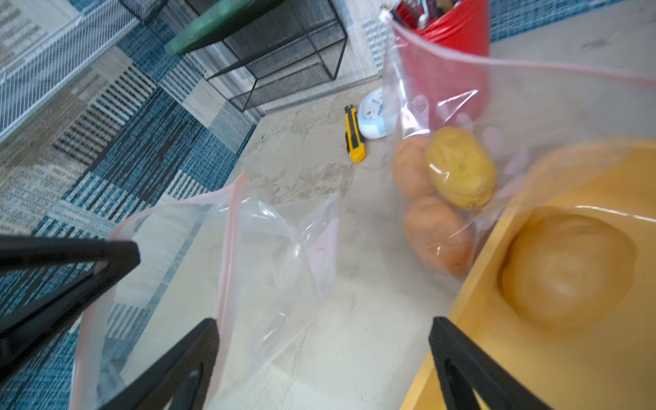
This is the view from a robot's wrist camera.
[INFO] approach-axis distance from the fingertips to the yellow utility knife at 354,140 (cm): 38.1
[INFO] TCP lateral offset to the tan potato at 438,234 (cm; count right as positive): 11.2
[INFO] the yellow utility knife at 354,140 L/R of the gripper: right
